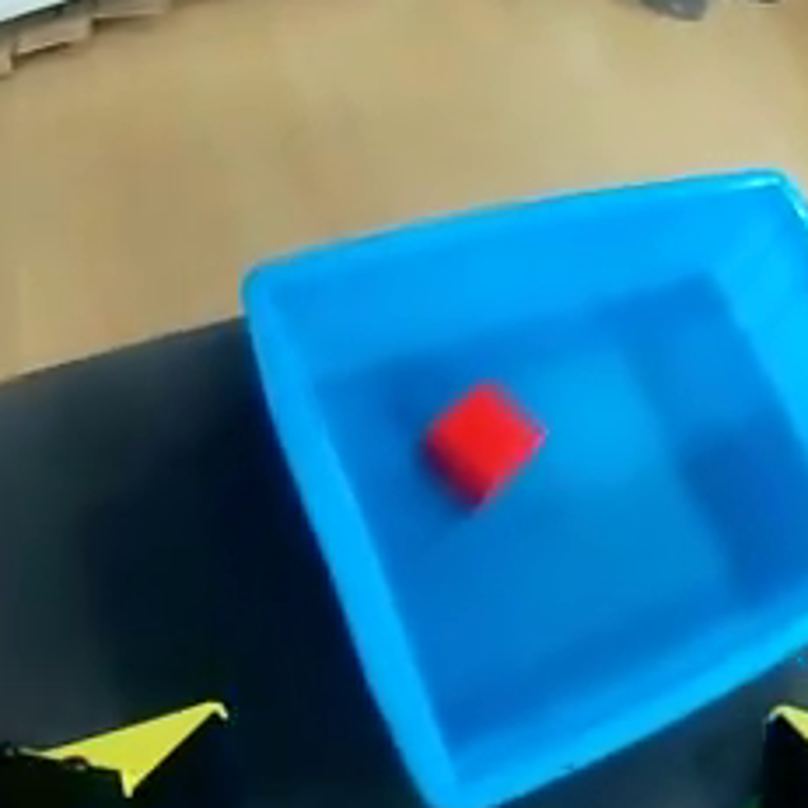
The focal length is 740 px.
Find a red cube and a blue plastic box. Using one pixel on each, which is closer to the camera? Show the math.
Red cube: pixel (480, 442), depth ≈ 24.6 cm
Blue plastic box: pixel (746, 477), depth ≈ 30.0 cm
Comparison: 24.6 < 30.0
Answer: red cube
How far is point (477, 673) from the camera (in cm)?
24.6
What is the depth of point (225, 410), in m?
0.268
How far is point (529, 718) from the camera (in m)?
0.244
